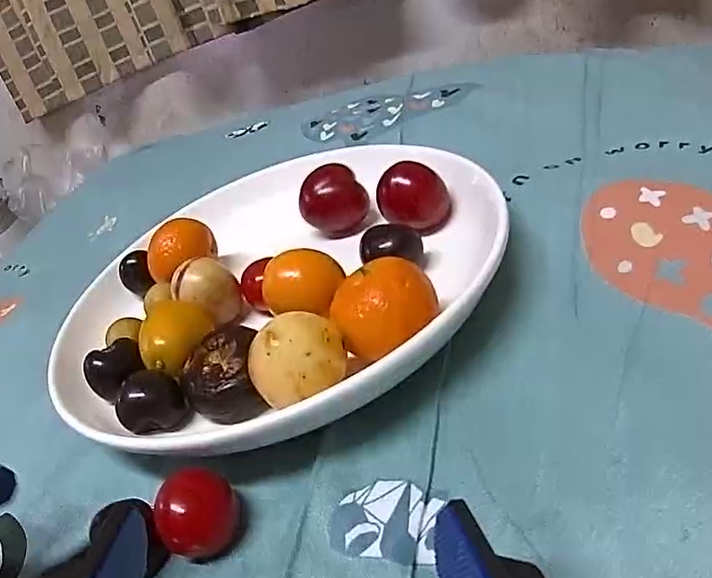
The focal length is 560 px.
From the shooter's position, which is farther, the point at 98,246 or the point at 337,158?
the point at 98,246

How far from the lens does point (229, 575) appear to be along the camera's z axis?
0.170m

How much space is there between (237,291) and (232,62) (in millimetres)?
957

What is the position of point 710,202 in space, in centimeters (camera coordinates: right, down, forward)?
(18.9, -5.3, 24.9)

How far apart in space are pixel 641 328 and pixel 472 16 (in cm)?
89.6

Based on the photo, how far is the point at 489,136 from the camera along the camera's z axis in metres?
0.388

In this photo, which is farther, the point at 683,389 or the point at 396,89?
the point at 396,89

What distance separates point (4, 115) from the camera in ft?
4.140

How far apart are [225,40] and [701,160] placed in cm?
100.4

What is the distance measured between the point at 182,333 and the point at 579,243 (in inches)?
7.80

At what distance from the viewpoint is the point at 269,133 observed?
56.0 cm

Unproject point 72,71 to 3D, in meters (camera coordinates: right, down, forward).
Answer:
(-0.598, -0.502, 1.039)

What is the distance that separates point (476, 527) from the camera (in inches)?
3.94

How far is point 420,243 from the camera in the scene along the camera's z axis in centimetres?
27.3

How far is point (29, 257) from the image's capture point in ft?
1.765

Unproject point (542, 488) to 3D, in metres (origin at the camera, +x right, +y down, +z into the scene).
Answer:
(0.062, 0.062, 0.164)

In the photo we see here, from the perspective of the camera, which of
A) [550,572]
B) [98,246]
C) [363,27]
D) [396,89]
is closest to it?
[550,572]

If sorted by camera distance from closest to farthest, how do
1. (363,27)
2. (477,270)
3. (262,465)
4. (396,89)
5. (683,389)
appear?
1. (683,389)
2. (262,465)
3. (477,270)
4. (396,89)
5. (363,27)

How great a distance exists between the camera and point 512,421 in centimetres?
19.1

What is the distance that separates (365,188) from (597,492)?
248mm

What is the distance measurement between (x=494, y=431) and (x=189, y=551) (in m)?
0.116

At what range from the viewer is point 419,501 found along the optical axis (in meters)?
0.175

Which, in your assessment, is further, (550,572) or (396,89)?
(396,89)
